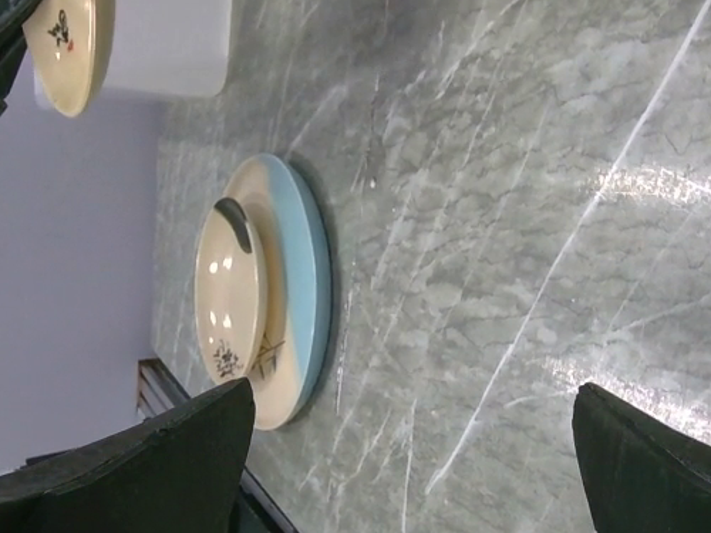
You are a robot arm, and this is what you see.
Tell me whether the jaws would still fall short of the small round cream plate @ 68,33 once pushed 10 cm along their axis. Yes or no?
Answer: yes
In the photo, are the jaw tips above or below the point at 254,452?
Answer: above
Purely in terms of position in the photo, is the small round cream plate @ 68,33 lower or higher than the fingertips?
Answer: higher
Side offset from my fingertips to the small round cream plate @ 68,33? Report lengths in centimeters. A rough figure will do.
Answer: left: 18 cm
